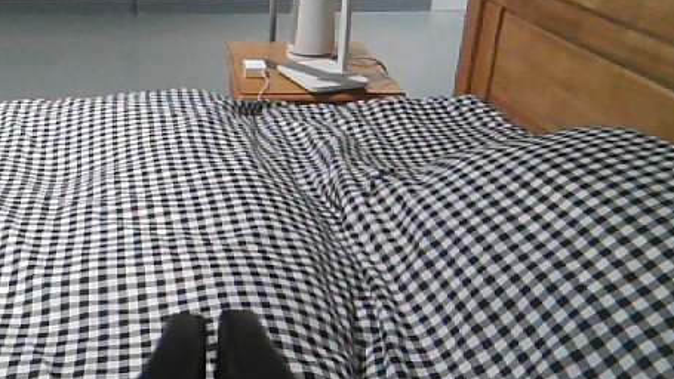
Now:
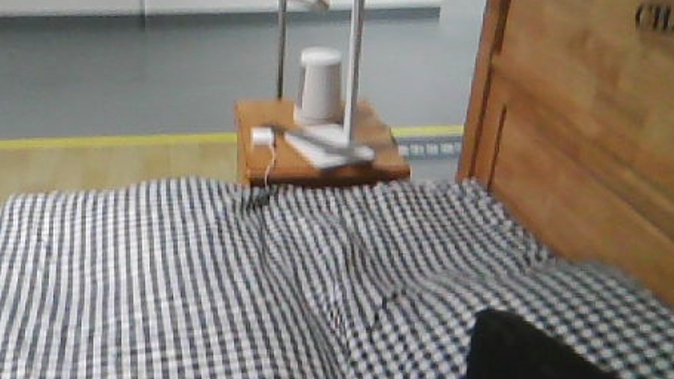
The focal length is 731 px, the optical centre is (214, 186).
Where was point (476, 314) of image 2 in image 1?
[477, 166]
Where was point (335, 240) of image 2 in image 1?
[330, 136]
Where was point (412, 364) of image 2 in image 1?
[410, 218]
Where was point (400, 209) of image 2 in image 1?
[395, 115]
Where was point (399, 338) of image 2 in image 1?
[396, 198]
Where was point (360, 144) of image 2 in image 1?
[354, 74]
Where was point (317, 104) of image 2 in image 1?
[311, 34]
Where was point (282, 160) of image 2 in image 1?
[274, 87]
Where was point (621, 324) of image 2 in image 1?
[630, 158]
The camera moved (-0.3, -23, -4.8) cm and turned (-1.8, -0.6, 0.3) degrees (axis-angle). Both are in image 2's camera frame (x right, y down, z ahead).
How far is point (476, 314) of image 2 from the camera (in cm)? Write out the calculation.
Match in image 1: (477, 166)
Lens distortion: small
Corrected for the turn = (477, 166) rotated by (1.8, 0.6, -0.3) degrees = (486, 141)
Disparity in y = 141 - 314 = -173 px
Pixels from centre = 141 - 186 = -45 px
Depth = (focal length * move down - pixels from centre * move ahead) / disparity = (731 * (-23) - (-45) * (-4.8)) / (-173) = (-16813 - 216) / (-173) = -17029 / (-173) = 98.4 cm
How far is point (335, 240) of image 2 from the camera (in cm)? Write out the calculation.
Match in image 1: (330, 136)
Lens distortion: small
Corrected for the turn = (330, 136) rotated by (1.8, 0.6, -0.3) degrees = (338, 112)
Disparity in y = 112 - 240 = -128 px
Pixels from centre = 112 - 186 = -74 px
Depth = (focal length * move down - pixels from centre * move ahead) / disparity = (731 * (-23) - (-74) * (-4.8)) / (-128) = (-16813 - 355.2) / (-128) = -17168.2 / (-128) = 134.1 cm
